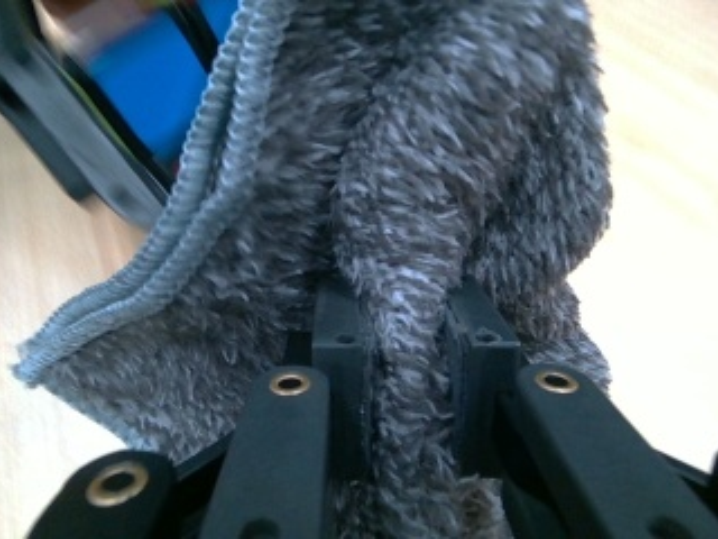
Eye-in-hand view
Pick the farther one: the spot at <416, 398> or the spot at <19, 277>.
the spot at <19, 277>

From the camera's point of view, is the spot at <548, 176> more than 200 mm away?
nope

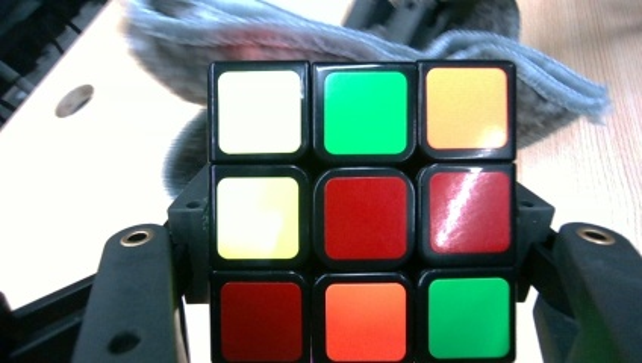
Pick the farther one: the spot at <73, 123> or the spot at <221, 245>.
the spot at <73, 123>

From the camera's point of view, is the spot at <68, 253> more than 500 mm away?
nope

